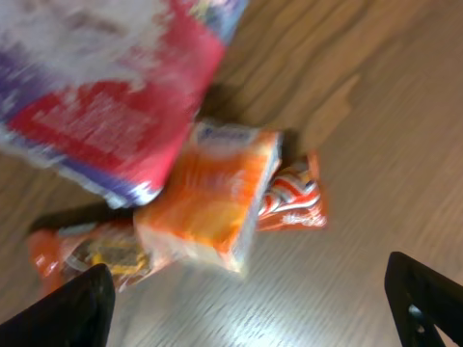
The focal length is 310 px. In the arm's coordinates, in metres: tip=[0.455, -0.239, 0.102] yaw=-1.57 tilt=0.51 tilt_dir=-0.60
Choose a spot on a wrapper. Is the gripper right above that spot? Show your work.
Wrapper: pixel (68, 249)
Where the gripper would land: (206, 245)
Error right in the picture: about -0.067 m
Error up in the picture: about -0.008 m
Picture right, in the arm's axes = (cos(yaw), sin(yaw)) = (cos(-1.57), sin(-1.57)) = (0.001, -1.000)
Picture up, in the arm's axes = (-sin(yaw), cos(yaw)) = (1.000, 0.001)
Move = error right * picture right + error up * picture up = -0.067 * (0.001, -1.000) + (-0.008) * (1.000, 0.001) = (-0.008, 0.067) m
New position = tip + move = (0.455, -0.239) + (-0.008, 0.067) = (0.447, -0.172) m
Distance to move = sqrt((-0.008)^2 + 0.067^2) = 0.067 m
Lined up (within 0.02 m)? 0.067 >= 0.02, so no
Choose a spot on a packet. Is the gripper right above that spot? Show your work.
Packet: pixel (196, 225)
Where the gripper would land: (206, 245)
Error right in the picture: about -0.004 m
Error up in the picture: about 0.009 m
Picture right, in the arm's axes = (cos(yaw), sin(yaw)) = (cos(-1.57), sin(-1.57)) = (0.001, -1.000)
Picture up, in the arm's axes = (-sin(yaw), cos(yaw)) = (1.000, 0.001)
Move = error right * picture right + error up * picture up = -0.004 * (0.001, -1.000) + 0.009 * (1.000, 0.001) = (0.009, 0.004) m
New position = tip + move = (0.455, -0.239) + (0.009, 0.004) = (0.464, -0.235) m
Distance to move = sqrt(0.009^2 + 0.004^2) = 0.010 m
Lined up (within 0.02 m)? 0.010 < 0.02, so yes
